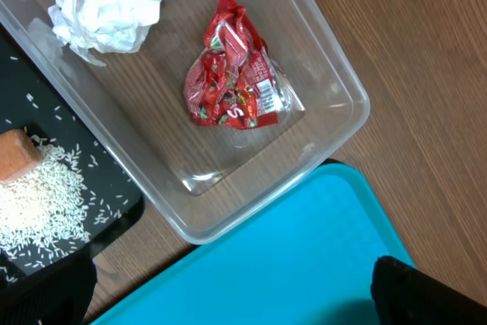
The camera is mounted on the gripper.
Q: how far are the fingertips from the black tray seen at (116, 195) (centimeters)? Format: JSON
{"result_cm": 24.2}
